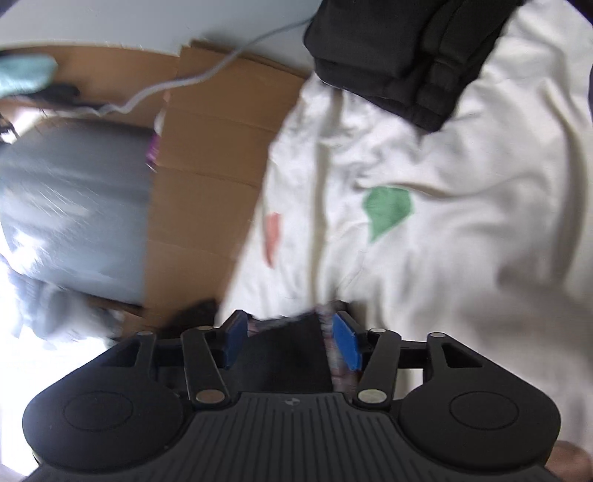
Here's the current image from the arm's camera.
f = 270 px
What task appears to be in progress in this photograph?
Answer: Handling or sorting fabric items
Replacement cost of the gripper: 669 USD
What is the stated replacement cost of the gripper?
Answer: The stated replacement cost of the gripper is 669 USD.
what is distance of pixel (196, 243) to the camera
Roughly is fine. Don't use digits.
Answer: Sixty-one centimetres.
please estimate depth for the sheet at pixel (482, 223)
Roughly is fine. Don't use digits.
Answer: Eleven centimetres.
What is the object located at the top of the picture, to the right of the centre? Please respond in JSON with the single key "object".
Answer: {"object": "folded black cloth"}
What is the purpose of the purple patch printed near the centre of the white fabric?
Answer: The patch is green, not purple; its purpose is not evident.
